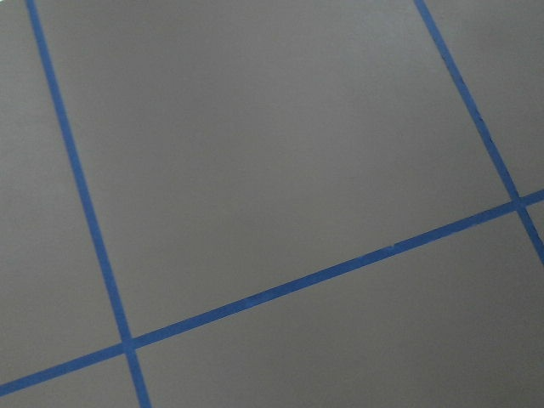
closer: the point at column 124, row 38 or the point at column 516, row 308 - the point at column 516, row 308
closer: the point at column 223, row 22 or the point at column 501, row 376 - the point at column 501, row 376
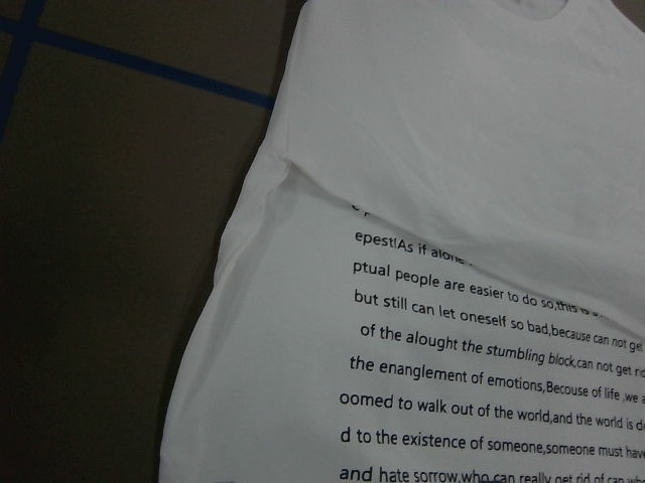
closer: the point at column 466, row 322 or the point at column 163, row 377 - the point at column 163, row 377
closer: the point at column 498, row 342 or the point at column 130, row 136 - the point at column 130, row 136
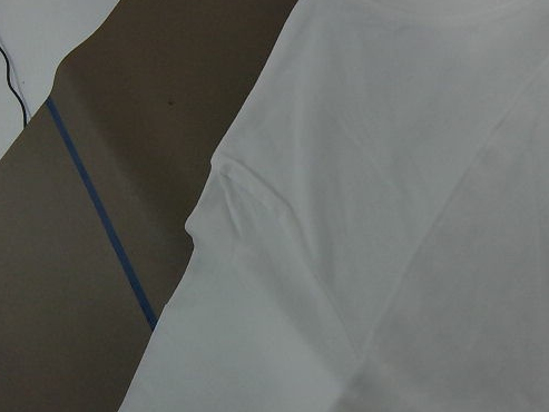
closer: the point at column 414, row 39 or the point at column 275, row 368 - the point at column 414, row 39
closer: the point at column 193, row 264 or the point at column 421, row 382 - the point at column 421, row 382
